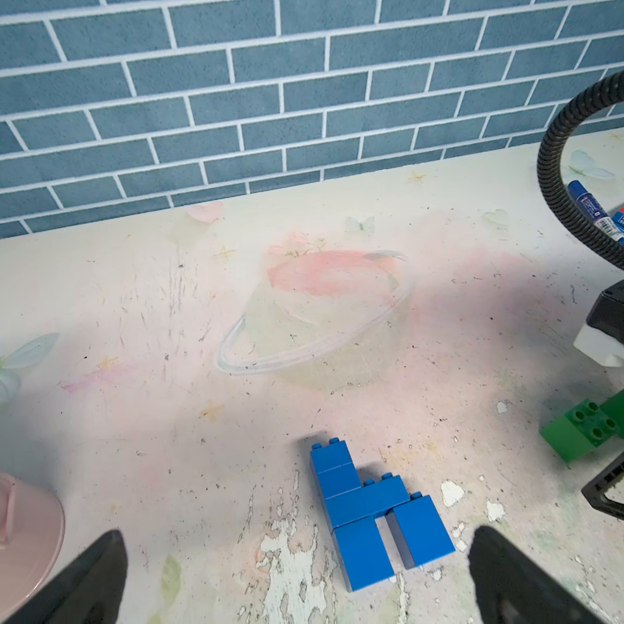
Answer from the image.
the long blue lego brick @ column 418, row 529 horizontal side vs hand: right
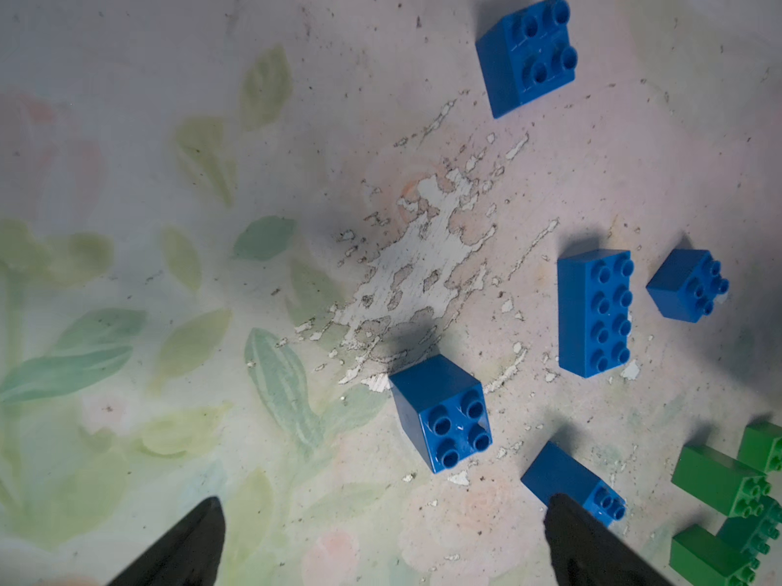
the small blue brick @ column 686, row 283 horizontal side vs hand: right
